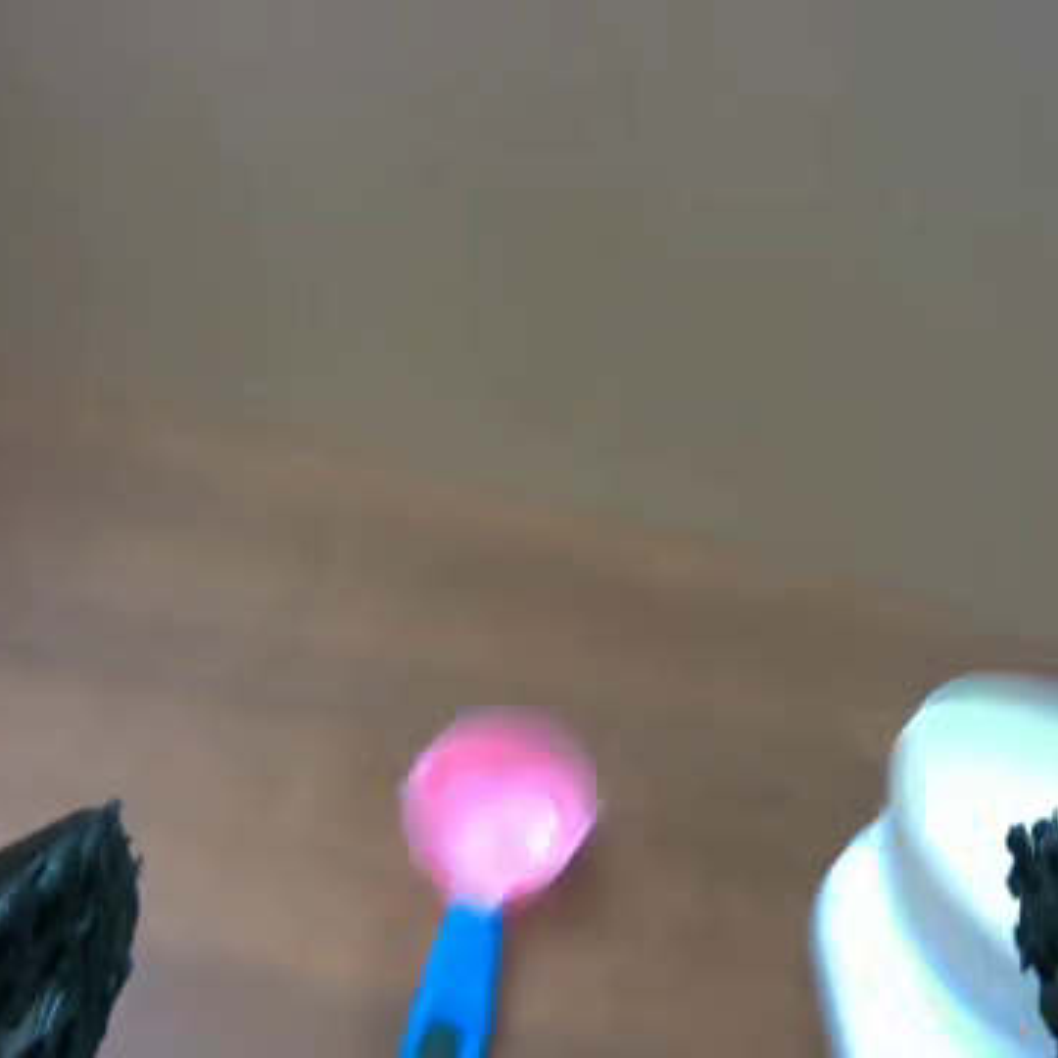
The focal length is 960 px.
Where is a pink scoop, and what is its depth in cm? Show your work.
Location: (501, 783)
Edges: (435, 744), (560, 868)
Span in the image = sqrt((560 - 435)^2 + (868 - 744)^2) = 176 px
Actual span ≈ 7.3 cm
Distance from the camera = focal length * actual span / span in the image = 960 * 7.3 / 176 = 39.8 cm
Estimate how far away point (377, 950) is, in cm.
35.9
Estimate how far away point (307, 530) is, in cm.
57.9
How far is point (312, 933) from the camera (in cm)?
35.8
